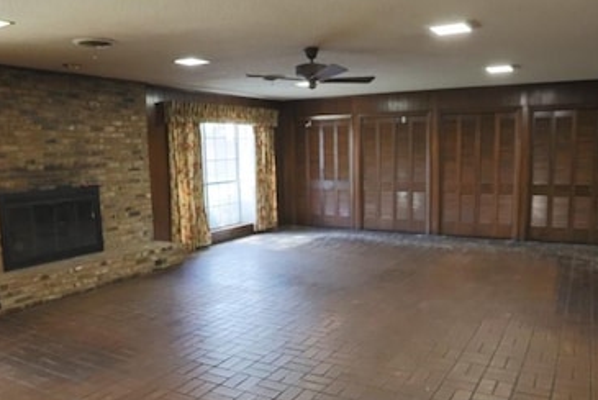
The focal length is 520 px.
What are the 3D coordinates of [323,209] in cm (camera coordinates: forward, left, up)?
(948, -44, -18)

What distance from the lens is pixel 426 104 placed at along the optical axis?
832 centimetres

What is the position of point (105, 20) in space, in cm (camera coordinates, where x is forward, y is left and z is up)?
(356, 129, 119)

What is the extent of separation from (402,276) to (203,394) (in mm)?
3279

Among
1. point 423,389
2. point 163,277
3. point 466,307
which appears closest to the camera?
point 423,389

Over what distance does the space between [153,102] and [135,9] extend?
3.92 m

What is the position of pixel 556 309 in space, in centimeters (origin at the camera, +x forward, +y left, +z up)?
(464, -230, -98)

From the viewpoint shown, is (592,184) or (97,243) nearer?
(97,243)

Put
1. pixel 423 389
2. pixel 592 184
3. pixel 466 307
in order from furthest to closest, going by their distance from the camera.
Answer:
pixel 592 184 → pixel 466 307 → pixel 423 389

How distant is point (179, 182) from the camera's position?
734 cm

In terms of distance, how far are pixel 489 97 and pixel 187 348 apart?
598 cm

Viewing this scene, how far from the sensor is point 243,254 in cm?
727

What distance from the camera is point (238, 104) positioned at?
8494 mm

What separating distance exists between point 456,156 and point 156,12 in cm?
592

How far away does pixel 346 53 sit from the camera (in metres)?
4.84

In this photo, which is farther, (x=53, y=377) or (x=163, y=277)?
(x=163, y=277)

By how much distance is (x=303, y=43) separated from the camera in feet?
14.3

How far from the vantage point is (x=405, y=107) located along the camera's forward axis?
27.9 ft

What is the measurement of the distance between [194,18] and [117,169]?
11.1ft

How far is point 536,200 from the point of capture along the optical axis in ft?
25.4

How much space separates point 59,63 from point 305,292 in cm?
332

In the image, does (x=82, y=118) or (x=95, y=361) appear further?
(x=82, y=118)

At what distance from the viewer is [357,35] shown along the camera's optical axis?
410 centimetres
